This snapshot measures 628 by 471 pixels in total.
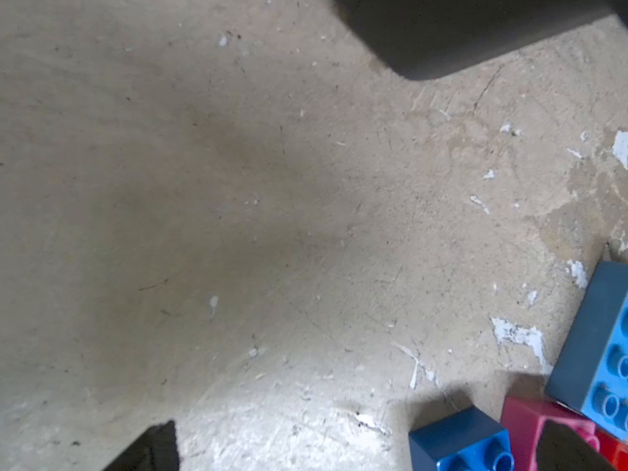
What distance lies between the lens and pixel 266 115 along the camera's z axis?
0.138 metres

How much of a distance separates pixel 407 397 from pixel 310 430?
0.038 metres

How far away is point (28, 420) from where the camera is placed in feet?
0.412

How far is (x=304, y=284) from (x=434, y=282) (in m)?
0.052

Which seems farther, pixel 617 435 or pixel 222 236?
pixel 617 435

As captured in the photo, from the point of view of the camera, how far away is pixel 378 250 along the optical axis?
0.152m

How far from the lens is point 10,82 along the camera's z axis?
0.391 ft

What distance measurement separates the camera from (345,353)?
5.93 inches

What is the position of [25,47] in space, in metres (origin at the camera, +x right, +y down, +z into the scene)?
(-0.076, -0.047, 0.119)

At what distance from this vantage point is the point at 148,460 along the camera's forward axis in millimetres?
90

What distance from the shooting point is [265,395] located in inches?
5.64

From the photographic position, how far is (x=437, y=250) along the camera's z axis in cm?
15.9

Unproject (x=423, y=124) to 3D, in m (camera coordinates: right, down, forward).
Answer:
(0.042, -0.040, 0.154)

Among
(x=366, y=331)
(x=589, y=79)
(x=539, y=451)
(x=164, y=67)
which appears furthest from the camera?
(x=589, y=79)

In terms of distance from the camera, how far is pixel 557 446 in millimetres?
89

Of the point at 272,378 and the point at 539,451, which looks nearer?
the point at 539,451

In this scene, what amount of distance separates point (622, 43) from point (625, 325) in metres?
0.125

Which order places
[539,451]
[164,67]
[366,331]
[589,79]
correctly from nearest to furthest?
1. [539,451]
2. [164,67]
3. [366,331]
4. [589,79]

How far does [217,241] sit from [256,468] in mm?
71

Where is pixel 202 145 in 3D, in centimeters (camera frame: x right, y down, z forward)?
(-3.3, -2.6, 13.3)

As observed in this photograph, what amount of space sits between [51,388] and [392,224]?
11.2 cm

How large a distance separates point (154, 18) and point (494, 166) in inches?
5.15

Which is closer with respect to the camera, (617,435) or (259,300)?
(259,300)
